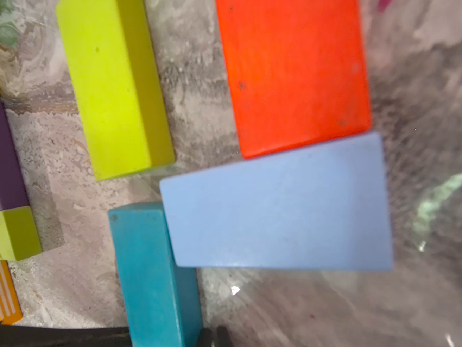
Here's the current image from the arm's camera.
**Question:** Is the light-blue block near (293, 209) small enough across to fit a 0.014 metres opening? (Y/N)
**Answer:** N

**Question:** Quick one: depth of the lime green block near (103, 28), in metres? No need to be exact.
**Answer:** 0.08 metres

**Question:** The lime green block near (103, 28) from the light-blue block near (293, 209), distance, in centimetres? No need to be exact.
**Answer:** 8 centimetres

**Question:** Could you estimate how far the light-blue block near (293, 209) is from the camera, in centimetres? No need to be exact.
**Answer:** 6 centimetres

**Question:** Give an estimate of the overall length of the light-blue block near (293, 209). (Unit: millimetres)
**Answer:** 59 millimetres

